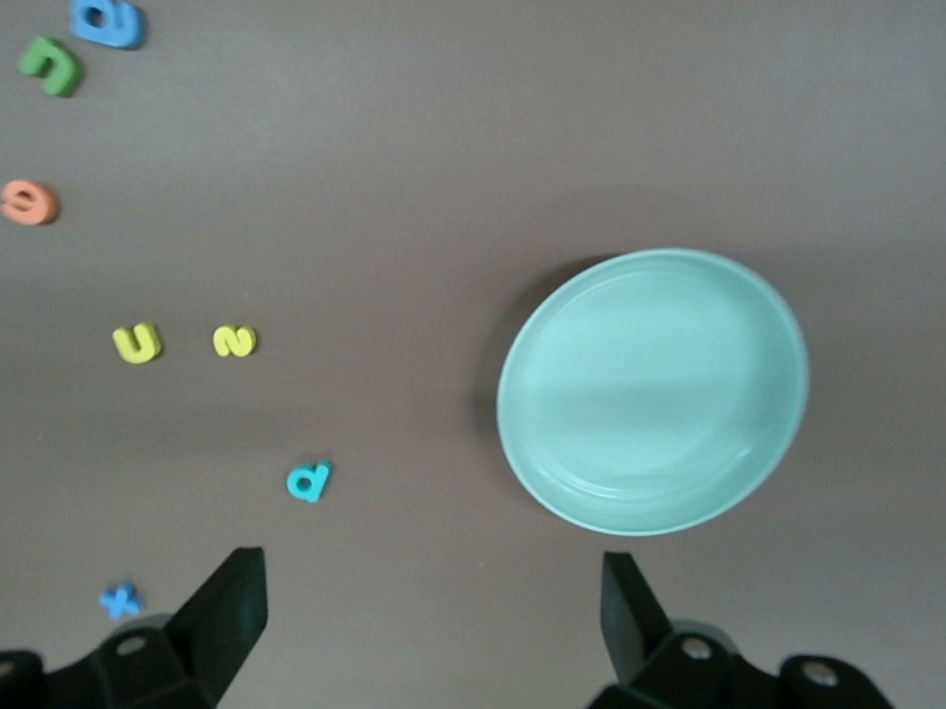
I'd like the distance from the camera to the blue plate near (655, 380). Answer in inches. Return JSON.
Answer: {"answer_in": 15.0}
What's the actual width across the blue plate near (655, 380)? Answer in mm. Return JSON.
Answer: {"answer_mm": 196}
